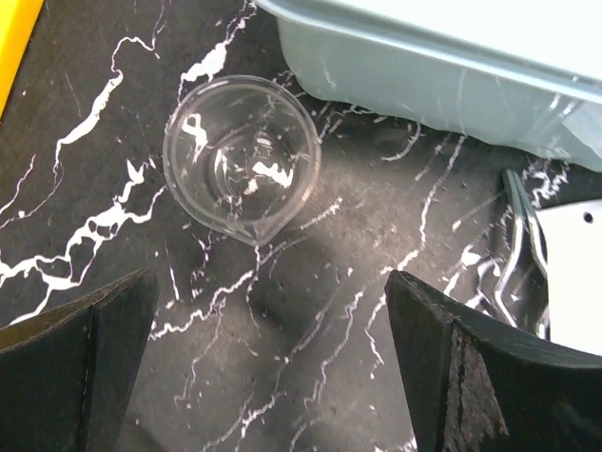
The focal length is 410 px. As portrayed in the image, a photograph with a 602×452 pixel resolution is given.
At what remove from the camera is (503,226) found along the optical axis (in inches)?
8.94

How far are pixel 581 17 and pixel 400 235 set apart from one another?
154 millimetres

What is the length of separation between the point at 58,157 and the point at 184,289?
0.097m

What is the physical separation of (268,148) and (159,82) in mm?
68

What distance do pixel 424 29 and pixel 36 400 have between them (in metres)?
0.101

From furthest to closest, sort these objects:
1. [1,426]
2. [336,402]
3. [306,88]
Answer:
[336,402], [306,88], [1,426]

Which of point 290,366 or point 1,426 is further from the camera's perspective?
point 290,366

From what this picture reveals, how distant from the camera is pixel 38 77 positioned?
0.213 metres

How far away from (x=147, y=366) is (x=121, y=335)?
118mm

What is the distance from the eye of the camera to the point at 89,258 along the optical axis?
0.712ft

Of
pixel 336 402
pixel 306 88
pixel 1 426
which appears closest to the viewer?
pixel 1 426

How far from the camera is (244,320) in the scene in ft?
0.729

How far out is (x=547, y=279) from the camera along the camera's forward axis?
0.214 metres

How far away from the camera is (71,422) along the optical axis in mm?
89

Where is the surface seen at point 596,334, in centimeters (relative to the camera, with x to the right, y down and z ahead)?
(16.0, 5.9, 22.4)

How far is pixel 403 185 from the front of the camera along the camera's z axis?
0.734ft

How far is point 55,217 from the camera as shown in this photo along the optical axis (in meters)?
0.216

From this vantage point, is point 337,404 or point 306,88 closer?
point 306,88

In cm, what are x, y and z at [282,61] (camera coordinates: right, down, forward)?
(-1.0, -8.7, 21.8)

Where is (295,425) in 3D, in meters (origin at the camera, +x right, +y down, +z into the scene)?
(-0.003, 0.110, 0.225)

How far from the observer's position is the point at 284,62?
21.8 centimetres

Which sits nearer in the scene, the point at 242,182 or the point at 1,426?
the point at 1,426

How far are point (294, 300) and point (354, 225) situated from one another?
5.2 cm
